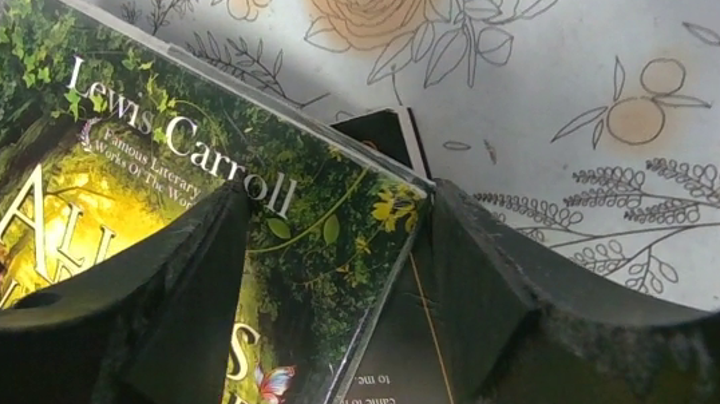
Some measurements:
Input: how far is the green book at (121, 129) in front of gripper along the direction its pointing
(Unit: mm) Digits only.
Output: 24
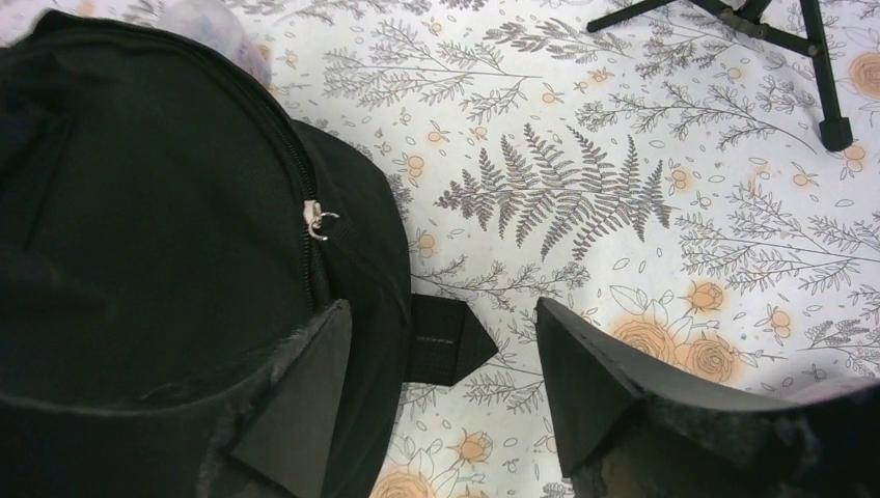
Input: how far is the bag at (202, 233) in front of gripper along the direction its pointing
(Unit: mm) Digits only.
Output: 56
